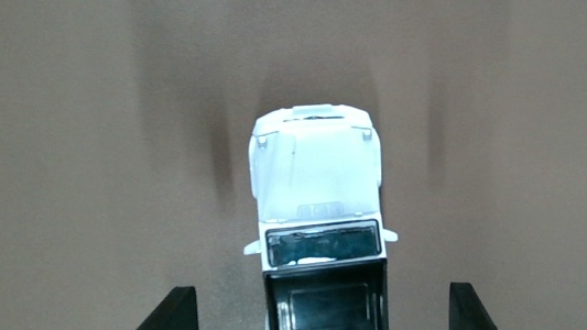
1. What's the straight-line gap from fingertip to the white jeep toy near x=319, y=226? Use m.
0.029
